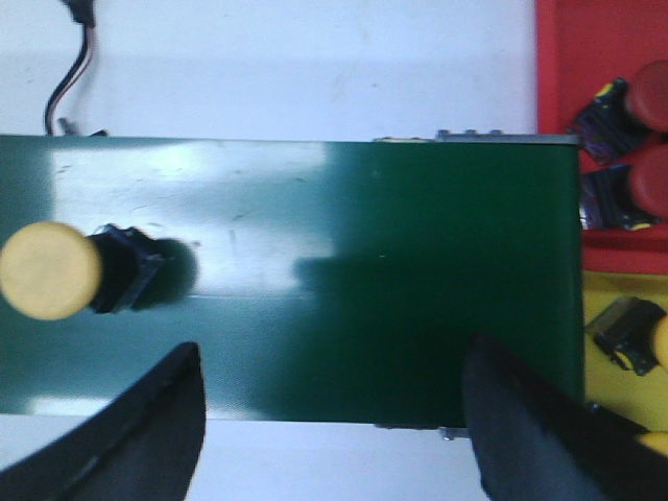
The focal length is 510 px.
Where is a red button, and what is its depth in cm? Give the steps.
Location: (648, 88)
Edge pixels: (647, 65), (647, 126)
Size in pixels = 126 − 65 = 61 px
True size ≈ 3.1 cm
Distance = focal length × true size / size in pixels = 510 × 3.1 / 61 = 25.9 cm
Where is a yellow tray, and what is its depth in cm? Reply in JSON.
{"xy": [637, 397], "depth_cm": 32.8}
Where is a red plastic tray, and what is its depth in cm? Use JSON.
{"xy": [595, 42], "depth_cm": 34.4}
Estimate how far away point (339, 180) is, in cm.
26.9
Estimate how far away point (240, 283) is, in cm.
26.6
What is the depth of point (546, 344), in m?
0.27
